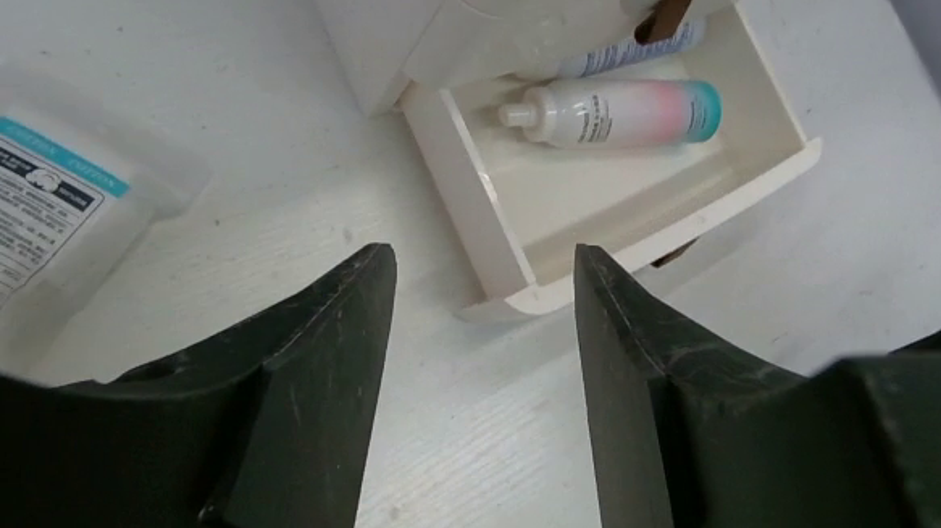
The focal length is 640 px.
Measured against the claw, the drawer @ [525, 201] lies right.
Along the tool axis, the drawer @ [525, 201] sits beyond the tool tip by 17.5 centimetres.
